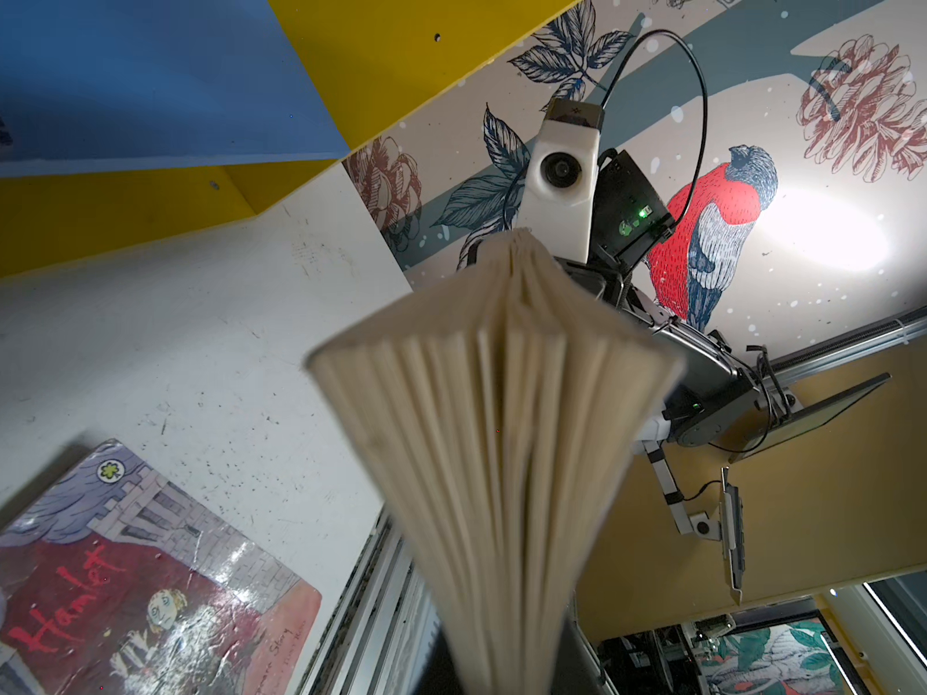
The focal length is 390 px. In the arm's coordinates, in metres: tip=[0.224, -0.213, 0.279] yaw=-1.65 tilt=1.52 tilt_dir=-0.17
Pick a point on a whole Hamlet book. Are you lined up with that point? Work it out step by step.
Whole Hamlet book: at (119, 592)
Going straight down, the gripper lands: left of the image
Gap right in the image ≈ 0.016 m
Gap up in the image ≈ 0.067 m
Image right, in the arm's axes = (cos(yaw), sin(yaw)) = (cos(-1.65), sin(-1.65)) = (-0.079, -0.997)
Image up, in the arm's axes = (-sin(yaw), cos(yaw)) = (0.997, -0.079)
Move = gap right × image right + gap up × image up = 0.016 × (-0.079, -0.997) + 0.067 × (0.997, -0.079) = (0.066, -0.021) m
Goal = tip + move = (0.224, -0.213) + (0.066, -0.021) = (0.290, -0.234) m
Length of the move = √(0.066² + (-0.021)²) = 0.069 m
Lined up (within 0.02 m)? 0.069 ≥ 0.02, so no
